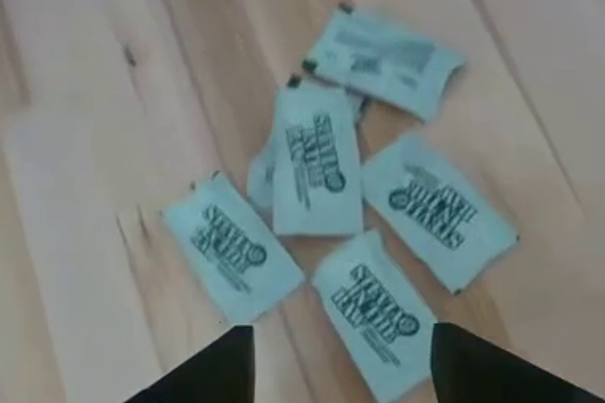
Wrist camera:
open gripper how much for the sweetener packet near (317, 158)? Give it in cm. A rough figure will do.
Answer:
Best guess: 3 cm.
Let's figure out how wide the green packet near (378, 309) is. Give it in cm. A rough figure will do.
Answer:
About 3 cm.
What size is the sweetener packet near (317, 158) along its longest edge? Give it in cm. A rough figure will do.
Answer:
I'd guess 6 cm.
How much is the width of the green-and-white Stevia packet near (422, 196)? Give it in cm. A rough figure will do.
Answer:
It's about 3 cm across.
